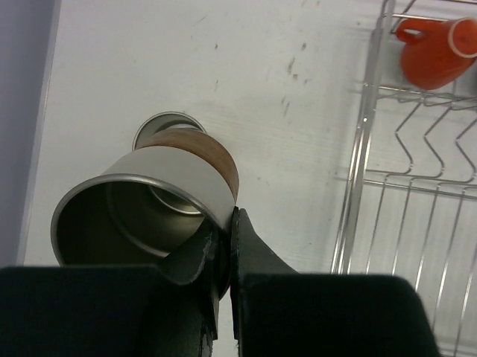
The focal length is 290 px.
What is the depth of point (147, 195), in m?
0.18
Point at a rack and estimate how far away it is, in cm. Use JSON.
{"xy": [408, 222], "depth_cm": 36.0}
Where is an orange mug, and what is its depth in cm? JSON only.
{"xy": [437, 53], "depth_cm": 27.8}
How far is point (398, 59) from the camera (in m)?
0.35
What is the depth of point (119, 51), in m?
0.36
